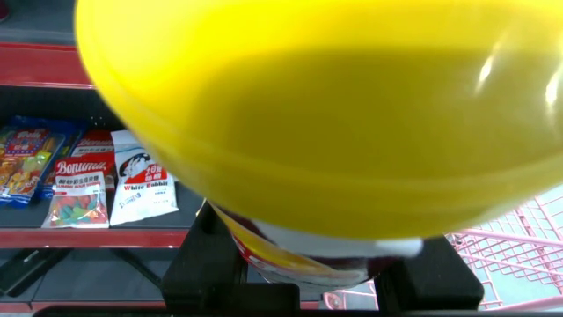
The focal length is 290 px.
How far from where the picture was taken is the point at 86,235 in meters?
0.597

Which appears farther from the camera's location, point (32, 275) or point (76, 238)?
point (32, 275)

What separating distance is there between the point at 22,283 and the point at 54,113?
540 mm

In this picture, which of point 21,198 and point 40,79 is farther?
point 21,198

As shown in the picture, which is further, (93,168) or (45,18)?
(93,168)

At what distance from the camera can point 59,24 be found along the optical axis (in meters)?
0.296

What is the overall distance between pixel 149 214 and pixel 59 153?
280 mm

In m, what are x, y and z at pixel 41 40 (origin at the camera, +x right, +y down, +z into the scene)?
(-0.231, -0.115, 0.278)

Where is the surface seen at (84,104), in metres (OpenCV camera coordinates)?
(-0.486, -0.137, 0.711)

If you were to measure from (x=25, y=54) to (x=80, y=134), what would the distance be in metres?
0.517

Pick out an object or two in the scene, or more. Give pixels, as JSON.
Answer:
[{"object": "yellow-lidded can", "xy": [334, 114]}]

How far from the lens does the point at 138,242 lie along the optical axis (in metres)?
0.611

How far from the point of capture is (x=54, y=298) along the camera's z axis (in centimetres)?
86.8

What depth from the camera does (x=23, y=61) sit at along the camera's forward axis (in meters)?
0.283

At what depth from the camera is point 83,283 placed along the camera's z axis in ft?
2.933

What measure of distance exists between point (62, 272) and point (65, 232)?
449 millimetres

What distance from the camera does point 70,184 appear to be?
24.14 inches

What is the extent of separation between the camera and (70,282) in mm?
895
